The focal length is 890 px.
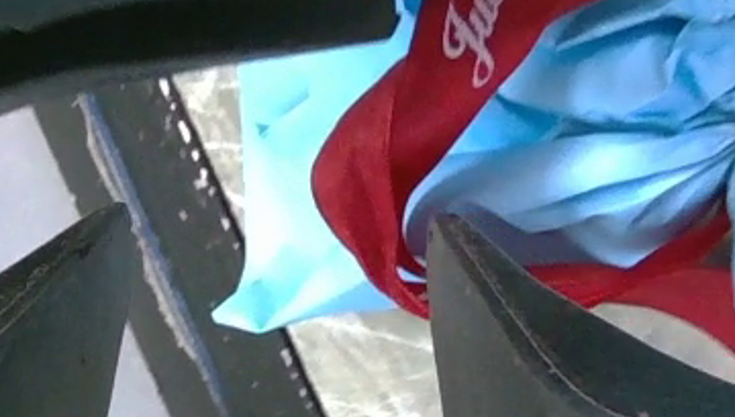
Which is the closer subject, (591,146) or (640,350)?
(640,350)

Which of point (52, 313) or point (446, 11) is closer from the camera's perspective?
point (52, 313)

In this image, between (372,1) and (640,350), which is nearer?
(640,350)

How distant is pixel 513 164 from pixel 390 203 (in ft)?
0.120

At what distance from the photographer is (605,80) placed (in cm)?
18.5

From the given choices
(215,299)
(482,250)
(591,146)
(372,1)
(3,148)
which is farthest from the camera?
(3,148)

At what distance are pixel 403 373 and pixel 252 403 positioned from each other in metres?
0.101

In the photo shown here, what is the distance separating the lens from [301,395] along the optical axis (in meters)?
0.382

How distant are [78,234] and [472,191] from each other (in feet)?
0.330

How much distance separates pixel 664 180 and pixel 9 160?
1.348 feet

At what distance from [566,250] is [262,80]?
13.6cm

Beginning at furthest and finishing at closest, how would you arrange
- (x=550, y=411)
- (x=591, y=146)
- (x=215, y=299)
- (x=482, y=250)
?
(x=215, y=299) > (x=591, y=146) > (x=482, y=250) > (x=550, y=411)

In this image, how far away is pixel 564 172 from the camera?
195 mm

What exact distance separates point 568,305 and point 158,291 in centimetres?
34.7

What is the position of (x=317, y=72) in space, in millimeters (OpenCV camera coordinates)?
(-16, -43, 276)

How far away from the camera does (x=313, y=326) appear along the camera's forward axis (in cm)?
36.2

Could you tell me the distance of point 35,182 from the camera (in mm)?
482

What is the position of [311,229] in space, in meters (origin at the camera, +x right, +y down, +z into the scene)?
(-0.018, 0.006, 0.288)

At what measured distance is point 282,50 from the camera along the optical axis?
157 mm

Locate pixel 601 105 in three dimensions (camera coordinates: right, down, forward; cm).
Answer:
(4.8, -2.2, 18.6)

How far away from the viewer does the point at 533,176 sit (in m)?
0.199

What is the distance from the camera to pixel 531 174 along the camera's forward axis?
19.9 centimetres

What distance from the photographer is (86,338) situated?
0.391ft
